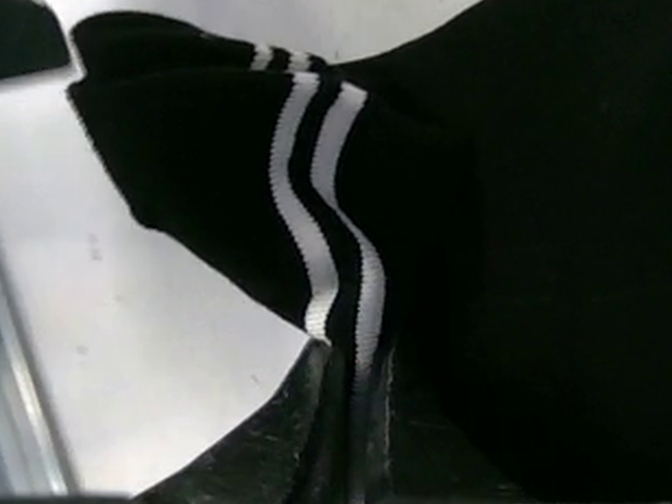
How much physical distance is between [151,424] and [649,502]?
173mm

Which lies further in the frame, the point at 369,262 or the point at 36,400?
the point at 36,400

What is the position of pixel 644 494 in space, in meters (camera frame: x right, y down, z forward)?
(0.041, 0.032, 0.112)

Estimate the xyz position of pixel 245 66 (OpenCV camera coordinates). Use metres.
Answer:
(-0.015, -0.032, 0.148)

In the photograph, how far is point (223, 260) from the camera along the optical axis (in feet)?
0.496

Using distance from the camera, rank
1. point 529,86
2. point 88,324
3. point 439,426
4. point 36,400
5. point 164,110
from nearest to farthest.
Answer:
1. point 439,426
2. point 529,86
3. point 164,110
4. point 88,324
5. point 36,400

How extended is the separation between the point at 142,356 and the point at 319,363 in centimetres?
14.2

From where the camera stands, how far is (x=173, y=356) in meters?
0.237

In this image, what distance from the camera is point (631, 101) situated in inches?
4.19

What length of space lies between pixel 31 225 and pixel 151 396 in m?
0.102

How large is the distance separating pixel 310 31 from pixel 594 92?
0.233 ft

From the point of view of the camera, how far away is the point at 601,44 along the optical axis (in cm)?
11.0

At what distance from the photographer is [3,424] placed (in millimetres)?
379

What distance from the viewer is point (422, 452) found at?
0.291 feet

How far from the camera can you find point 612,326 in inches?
4.44

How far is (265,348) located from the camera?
196mm

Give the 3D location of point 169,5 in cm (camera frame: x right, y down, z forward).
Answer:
(-4.1, -6.0, 21.2)

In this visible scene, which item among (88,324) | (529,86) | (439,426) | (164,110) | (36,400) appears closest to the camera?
(439,426)

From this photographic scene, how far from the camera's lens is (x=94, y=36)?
0.503ft

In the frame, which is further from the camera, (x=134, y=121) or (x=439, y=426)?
(x=134, y=121)

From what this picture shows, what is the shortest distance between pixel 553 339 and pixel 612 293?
13 mm

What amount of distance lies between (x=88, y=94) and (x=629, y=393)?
0.098m

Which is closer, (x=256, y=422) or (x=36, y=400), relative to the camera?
(x=256, y=422)
